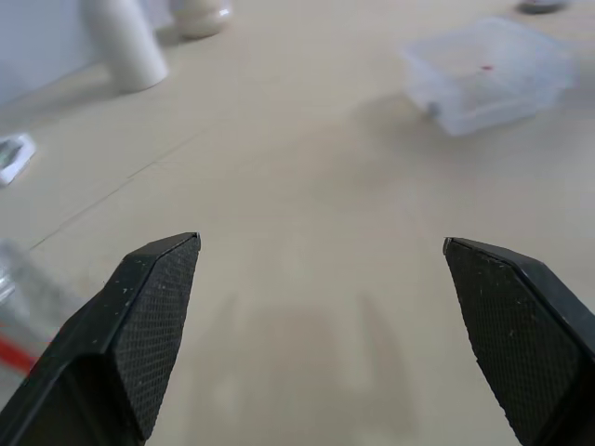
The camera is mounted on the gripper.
Prompt: Q: distance between the spot at pixel (180, 142) and the spot at pixel (34, 165)? Answer in cm. Number only.
Response: 19.2

Prompt: Say which is more distant from the camera: the spot at pixel (137, 14) or the spot at pixel (131, 415).
Response: spot at pixel (137, 14)

Prompt: Quick one: depth of the spot at pixel (379, 349)? Answer in cm. Number only.
Response: 18.6

Prompt: If I'm looking through this camera, how far away is the spot at pixel (180, 142)? Answer in cm. Number only.
Response: 39.1

Prompt: Is the distance from the camera to the spot at pixel (536, 387) smaller than the distance from the camera to the spot at pixel (244, 411)? Reply YES or NO.
Response: YES

Prompt: How far is the spot at pixel (34, 165) from me, looking through this camera? Answer in cm. Number only.
Response: 43.2

Prompt: Say how far the spot at pixel (379, 349) is from the spot at pixel (131, 415). Answer in cm. Number only.
Response: 14.5

